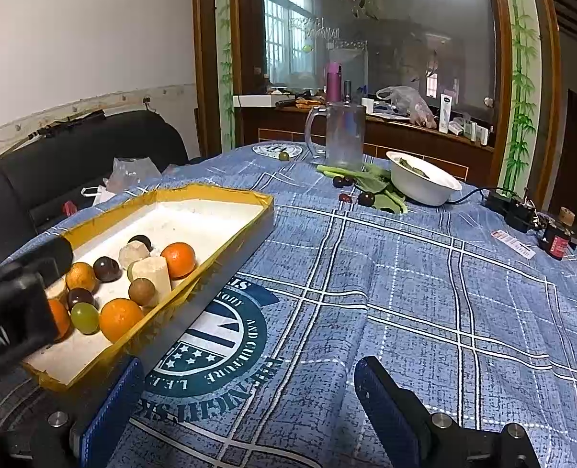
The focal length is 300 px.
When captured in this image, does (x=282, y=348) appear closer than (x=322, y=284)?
Yes

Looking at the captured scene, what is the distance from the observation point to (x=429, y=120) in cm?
104.6

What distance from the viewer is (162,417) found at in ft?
0.45

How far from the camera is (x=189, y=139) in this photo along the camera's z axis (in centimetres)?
173.3

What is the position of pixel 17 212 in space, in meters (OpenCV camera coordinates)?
(-0.891, -0.116, 0.672)

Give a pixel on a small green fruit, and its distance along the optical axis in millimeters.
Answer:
[284,155], 664 millimeters

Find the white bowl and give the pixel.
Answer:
(423,181)

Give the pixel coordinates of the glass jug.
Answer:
[342,136]

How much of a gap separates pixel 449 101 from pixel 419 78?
0.21m

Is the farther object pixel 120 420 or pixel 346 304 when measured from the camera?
pixel 346 304

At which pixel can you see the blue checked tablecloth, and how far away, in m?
(420, 305), 0.251 m

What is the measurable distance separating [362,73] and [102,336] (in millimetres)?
1420

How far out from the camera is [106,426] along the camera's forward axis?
5.7 cm

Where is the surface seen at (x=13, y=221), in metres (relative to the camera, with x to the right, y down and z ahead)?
(-0.894, -0.087, 0.654)

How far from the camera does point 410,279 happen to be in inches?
11.21

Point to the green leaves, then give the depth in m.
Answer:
(385,185), 0.492 m

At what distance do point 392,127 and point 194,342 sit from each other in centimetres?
115.3

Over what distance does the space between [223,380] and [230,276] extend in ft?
0.36

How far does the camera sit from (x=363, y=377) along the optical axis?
9.8 cm

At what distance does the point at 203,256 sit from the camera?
0.987ft

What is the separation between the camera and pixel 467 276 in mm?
298

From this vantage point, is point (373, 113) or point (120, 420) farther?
point (373, 113)
